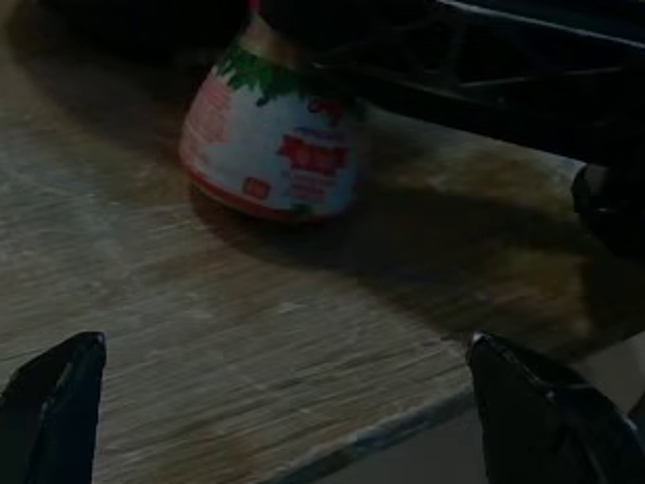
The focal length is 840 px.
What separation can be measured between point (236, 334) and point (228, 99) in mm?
49

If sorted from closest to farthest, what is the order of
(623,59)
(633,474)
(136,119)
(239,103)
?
(633,474) → (623,59) → (239,103) → (136,119)

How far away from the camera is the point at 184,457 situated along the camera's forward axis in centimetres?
13.9

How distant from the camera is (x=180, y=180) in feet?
0.647

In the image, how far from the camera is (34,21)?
0.785ft

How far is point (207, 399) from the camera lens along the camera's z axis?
150 millimetres

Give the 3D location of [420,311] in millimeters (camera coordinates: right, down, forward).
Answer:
(21, 15, 181)

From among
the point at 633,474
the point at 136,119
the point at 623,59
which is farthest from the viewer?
the point at 136,119

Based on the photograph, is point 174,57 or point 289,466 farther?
point 174,57

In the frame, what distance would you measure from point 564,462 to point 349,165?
0.106m

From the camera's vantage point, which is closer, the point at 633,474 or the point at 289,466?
the point at 633,474

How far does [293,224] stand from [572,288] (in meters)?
0.065

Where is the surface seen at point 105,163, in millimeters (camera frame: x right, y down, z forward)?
(-51, -18, 196)

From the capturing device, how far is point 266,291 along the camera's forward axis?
175 mm

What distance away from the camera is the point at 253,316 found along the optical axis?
169mm

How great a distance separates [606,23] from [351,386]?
0.077m

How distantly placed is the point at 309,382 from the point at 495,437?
60 millimetres

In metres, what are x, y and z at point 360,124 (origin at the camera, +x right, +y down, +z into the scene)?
(0.008, -0.025, 0.180)

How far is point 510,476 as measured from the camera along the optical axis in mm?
97

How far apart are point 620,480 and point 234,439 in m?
0.080

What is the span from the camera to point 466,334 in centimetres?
17.9

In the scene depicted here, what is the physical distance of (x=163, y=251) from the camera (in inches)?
6.97

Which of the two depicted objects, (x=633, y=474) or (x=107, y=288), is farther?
(x=107, y=288)
